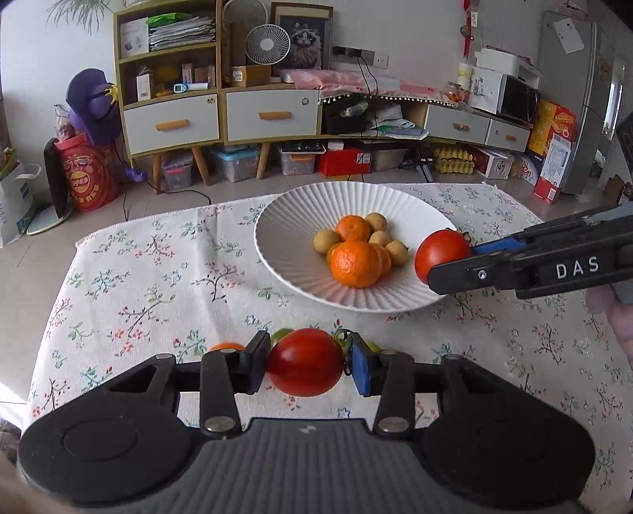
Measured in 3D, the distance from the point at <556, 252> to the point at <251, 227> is 32 cm.
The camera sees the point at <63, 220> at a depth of 94 cm.
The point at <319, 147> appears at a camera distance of 118 cm.
